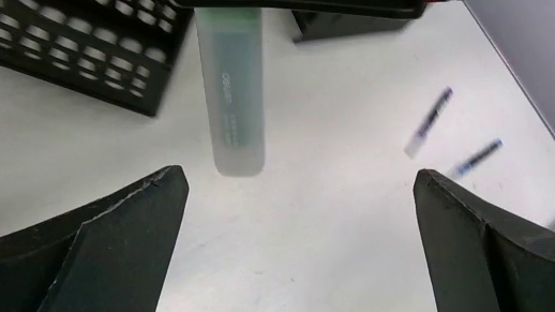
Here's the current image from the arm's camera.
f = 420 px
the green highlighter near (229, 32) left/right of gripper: left
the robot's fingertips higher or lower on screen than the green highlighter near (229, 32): lower
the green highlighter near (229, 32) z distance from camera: 151 millimetres
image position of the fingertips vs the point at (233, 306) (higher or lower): higher
